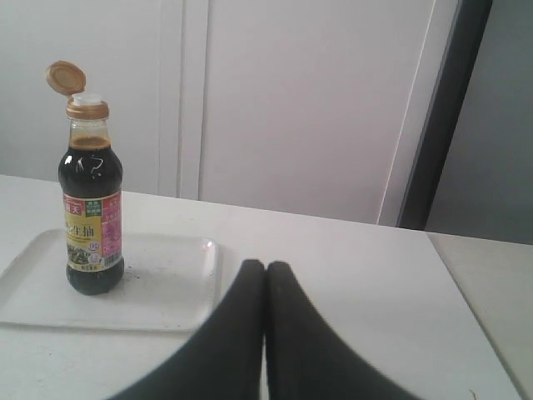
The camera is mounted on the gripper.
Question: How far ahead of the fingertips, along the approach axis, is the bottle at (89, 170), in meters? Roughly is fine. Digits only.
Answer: 0.32

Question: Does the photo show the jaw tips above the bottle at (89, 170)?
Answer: no

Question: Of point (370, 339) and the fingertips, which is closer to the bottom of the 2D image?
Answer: point (370, 339)

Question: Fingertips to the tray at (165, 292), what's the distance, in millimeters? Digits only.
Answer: 431

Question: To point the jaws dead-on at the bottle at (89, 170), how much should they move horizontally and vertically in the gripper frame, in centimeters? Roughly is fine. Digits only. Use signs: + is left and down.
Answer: 18, 7

